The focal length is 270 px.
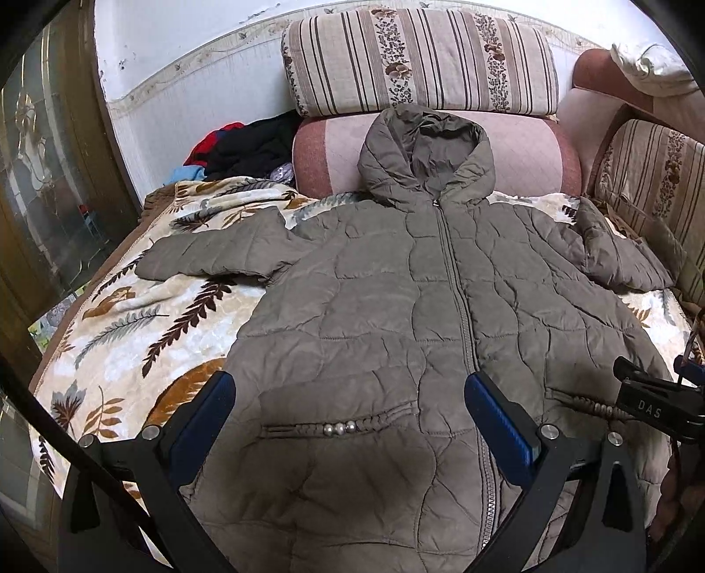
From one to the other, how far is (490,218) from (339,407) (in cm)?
39.2

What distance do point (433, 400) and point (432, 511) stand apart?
94mm

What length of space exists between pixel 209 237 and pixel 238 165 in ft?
1.08

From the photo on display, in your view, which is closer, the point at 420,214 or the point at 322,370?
the point at 322,370

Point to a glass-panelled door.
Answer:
(39, 176)

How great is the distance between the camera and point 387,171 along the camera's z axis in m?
0.47

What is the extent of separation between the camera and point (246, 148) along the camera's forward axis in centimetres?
67.6

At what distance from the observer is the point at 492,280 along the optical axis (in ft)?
1.03

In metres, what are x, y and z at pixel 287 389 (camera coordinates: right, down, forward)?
(-0.058, 0.086, 0.232)

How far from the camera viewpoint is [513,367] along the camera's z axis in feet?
0.70

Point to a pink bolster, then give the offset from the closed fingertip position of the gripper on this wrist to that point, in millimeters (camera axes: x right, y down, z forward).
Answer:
(520, 154), offset (418, -381, 376)

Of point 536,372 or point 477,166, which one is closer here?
point 536,372

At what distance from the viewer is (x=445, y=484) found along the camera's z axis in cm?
14.8

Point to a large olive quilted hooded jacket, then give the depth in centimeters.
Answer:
(396, 308), 29.4 centimeters

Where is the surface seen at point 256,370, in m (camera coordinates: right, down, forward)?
(-0.093, 0.073, 0.248)

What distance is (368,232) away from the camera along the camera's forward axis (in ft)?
1.37

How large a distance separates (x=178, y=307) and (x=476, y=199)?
21.83 inches

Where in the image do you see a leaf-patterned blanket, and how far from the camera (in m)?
(146,326), 0.347 m

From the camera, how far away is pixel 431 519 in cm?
13.0

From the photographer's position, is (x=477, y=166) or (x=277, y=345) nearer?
(x=277, y=345)

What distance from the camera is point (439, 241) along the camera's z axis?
1.256 feet
